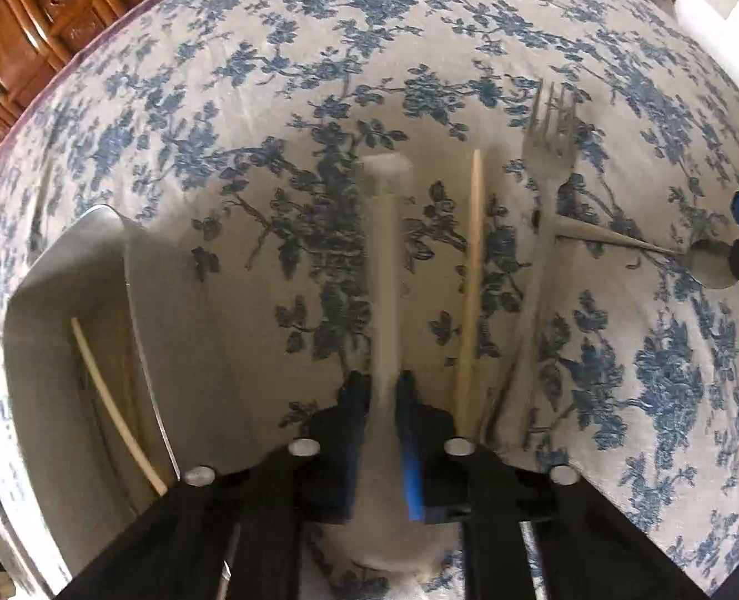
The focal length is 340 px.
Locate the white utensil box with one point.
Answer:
[76, 319]

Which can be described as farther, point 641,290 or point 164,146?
point 164,146

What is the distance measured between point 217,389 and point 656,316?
0.199 m

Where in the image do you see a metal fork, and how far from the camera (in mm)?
(548,141), 145 mm

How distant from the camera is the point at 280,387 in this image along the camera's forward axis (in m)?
0.136

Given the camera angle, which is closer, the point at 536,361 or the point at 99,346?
the point at 536,361

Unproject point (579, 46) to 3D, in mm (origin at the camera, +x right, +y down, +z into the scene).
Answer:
(149, -183, 158)

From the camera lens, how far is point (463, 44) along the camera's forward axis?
0.165 metres

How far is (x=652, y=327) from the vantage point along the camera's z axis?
0.394ft

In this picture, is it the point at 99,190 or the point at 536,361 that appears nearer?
the point at 536,361

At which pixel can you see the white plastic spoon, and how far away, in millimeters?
(389, 275), 137 millimeters

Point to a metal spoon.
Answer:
(709,261)

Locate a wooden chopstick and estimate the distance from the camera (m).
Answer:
(472, 275), 0.135 m

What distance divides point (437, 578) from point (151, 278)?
169 mm

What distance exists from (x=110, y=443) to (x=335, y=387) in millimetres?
141

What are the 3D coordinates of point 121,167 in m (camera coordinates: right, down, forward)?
(-0.174, -0.091, 0.178)

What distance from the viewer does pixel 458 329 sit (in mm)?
132

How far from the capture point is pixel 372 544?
118 mm

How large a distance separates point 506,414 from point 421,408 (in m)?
0.049

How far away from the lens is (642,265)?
0.126 m

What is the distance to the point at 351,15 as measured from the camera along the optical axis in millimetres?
182

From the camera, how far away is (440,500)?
2.52 inches
